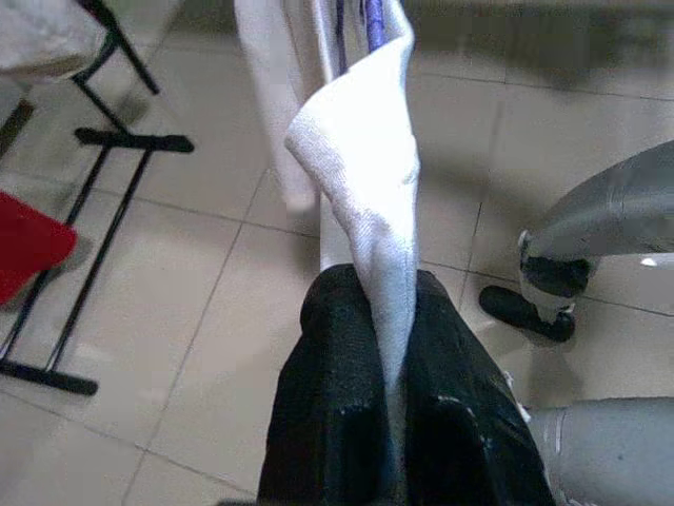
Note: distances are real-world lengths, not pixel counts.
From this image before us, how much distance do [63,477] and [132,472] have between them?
153mm

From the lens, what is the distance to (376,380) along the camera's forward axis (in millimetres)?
60

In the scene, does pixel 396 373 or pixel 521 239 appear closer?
pixel 396 373

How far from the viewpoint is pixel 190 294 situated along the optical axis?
995 mm

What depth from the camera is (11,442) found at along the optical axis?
3.104ft

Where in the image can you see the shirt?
[364, 179]

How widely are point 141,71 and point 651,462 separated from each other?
52.96 inches

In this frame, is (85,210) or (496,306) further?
(85,210)

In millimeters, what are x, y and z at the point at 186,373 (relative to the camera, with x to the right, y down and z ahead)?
(-338, 258, 936)

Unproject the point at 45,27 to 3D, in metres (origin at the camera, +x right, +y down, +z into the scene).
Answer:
(-0.540, -0.417, 0.775)

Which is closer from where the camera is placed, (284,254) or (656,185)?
(656,185)

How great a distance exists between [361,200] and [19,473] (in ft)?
3.928

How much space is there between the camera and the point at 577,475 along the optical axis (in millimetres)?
345

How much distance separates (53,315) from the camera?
3.406 ft

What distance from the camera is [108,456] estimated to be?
90.9 cm

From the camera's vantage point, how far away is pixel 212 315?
38.20 inches

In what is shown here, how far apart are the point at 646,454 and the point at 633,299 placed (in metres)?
0.691

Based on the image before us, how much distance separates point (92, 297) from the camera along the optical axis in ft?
3.386
